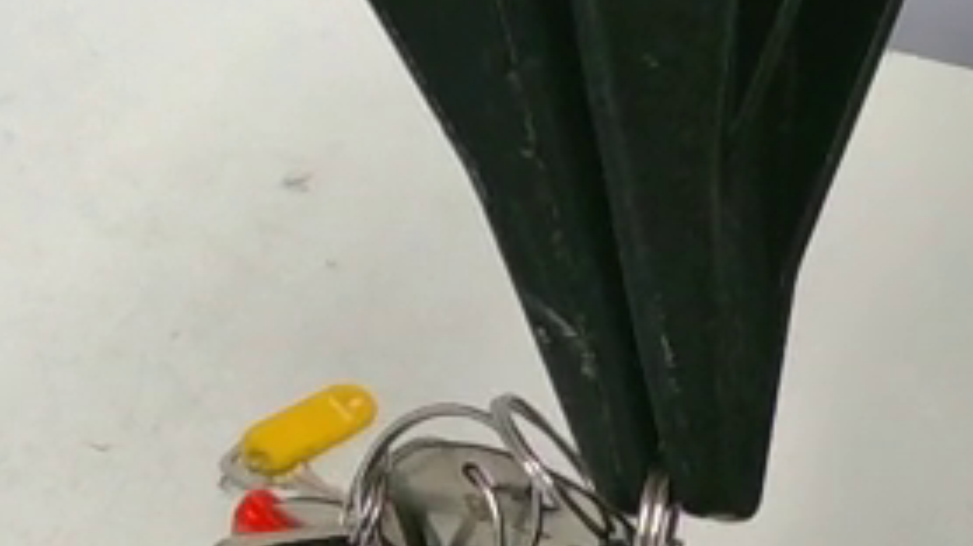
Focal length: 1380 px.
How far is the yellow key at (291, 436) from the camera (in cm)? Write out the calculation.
True size: about 5.0 cm
Endpoints: (242, 464), (370, 393)
Size in pixels = sqrt((370 - 242)^2 + (464 - 393)^2) = 146 px
Distance from the camera = focal length * true size / size in pixels = 1380 * 5.0 / 146 = 47.3 cm
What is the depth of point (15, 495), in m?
0.452
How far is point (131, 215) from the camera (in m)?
0.540
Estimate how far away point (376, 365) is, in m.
0.496
